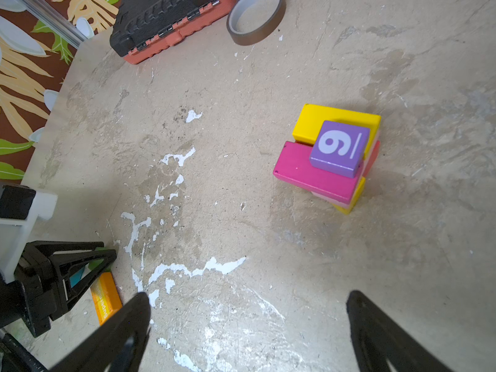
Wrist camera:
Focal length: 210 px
From the purple cube near <341, 142>, is the gripper toward the right or left edge of the image?
(A) left (B) right

A

Would reaching the magenta block near <295, 171> require the gripper fingertips to move farther than 0.05m in a straight line?
(A) Yes (B) No

A

Down or up — which way should the gripper shift in the frame to retreat from the purple cube near <341, 142>?
(A) down (B) up

A

